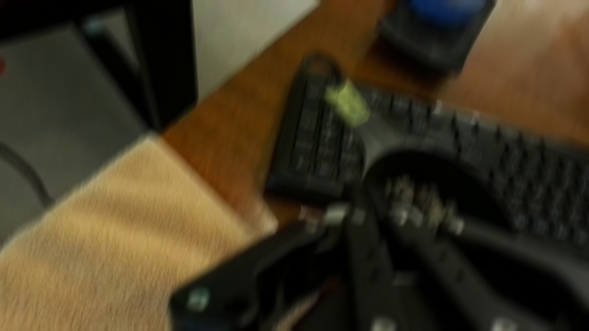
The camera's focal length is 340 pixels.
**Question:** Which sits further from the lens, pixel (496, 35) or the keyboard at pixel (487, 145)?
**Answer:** pixel (496, 35)

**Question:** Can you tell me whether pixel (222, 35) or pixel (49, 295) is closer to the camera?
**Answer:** pixel (49, 295)

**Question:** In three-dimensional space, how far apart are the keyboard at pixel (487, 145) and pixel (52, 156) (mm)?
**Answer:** 1117

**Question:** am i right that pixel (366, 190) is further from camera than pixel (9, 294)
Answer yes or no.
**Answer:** No.

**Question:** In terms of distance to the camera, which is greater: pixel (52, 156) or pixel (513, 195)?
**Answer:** pixel (52, 156)

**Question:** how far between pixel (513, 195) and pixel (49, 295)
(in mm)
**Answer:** 348

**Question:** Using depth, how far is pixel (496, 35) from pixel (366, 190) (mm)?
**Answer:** 409

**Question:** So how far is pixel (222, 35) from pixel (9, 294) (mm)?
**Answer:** 1306

